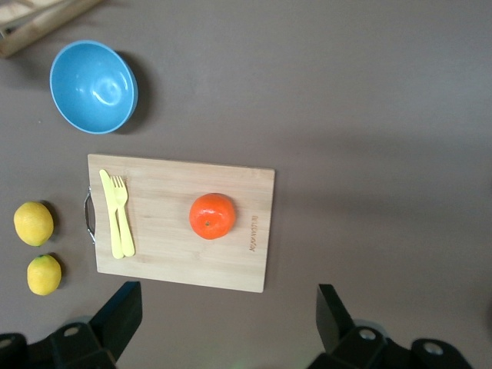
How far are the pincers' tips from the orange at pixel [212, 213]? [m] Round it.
0.32 m.

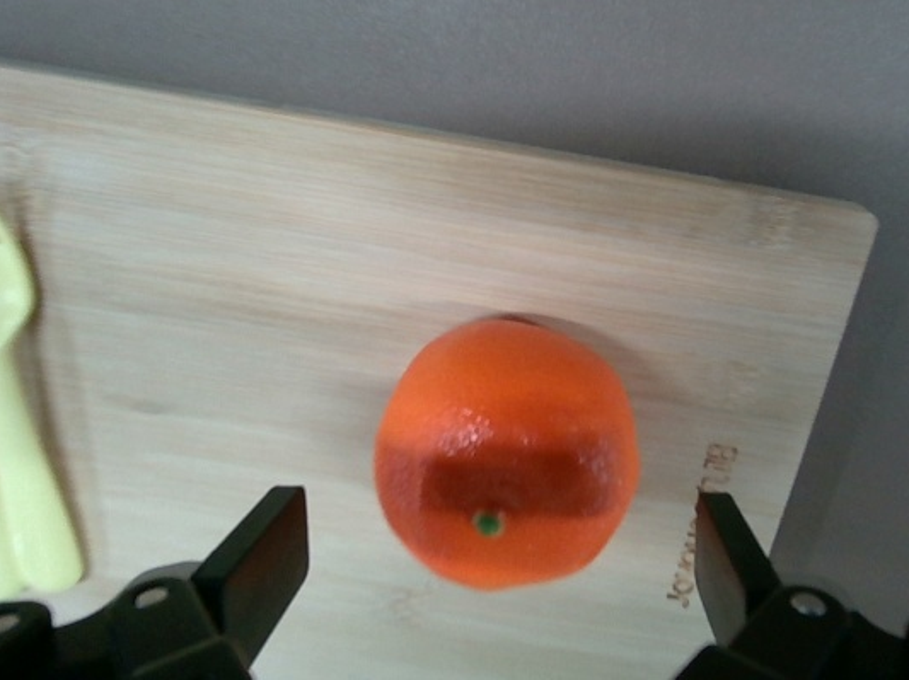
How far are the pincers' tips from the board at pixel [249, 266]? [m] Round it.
0.12 m.

